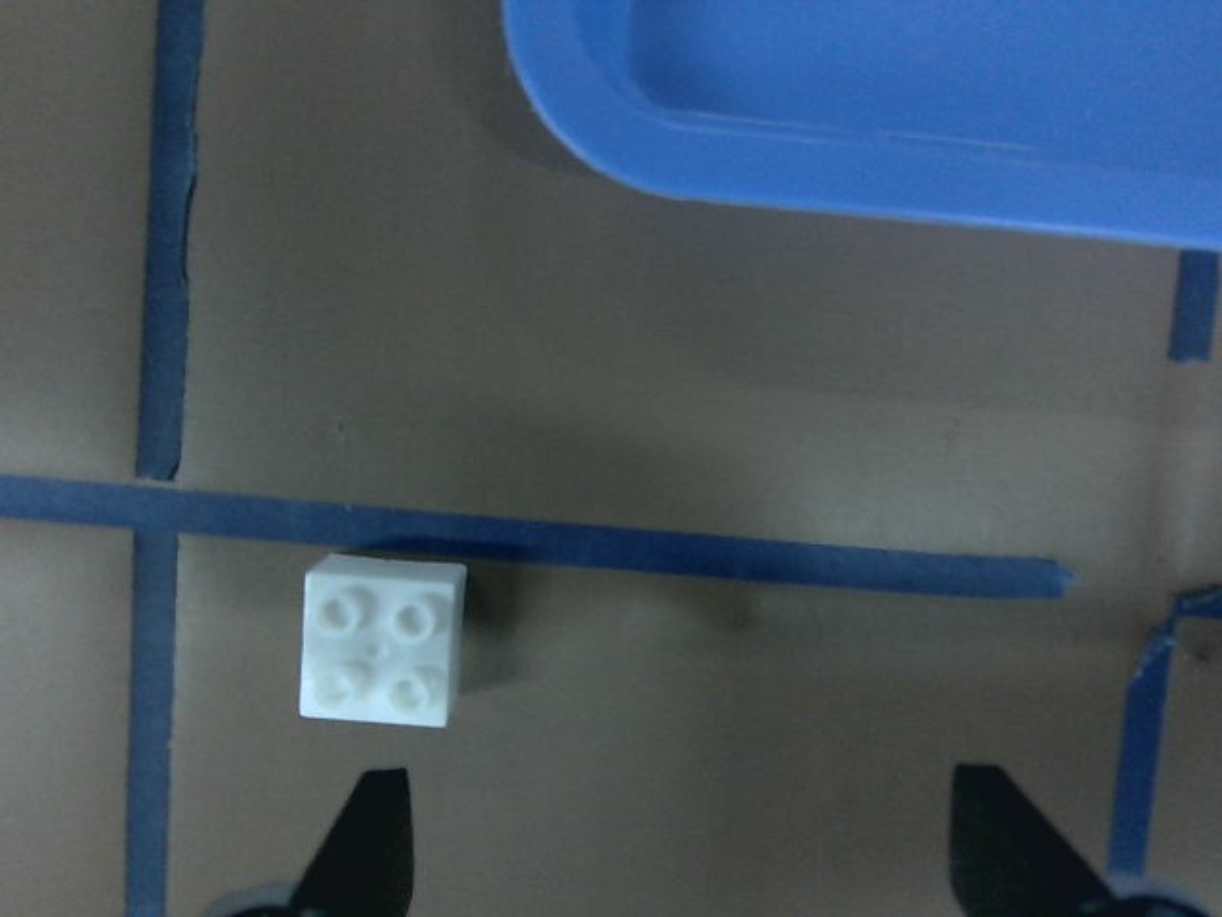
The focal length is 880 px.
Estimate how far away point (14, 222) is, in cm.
18.9
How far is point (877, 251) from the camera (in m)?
0.190
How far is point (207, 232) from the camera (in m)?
0.190
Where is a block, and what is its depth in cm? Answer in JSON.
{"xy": [379, 619], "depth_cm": 17.9}
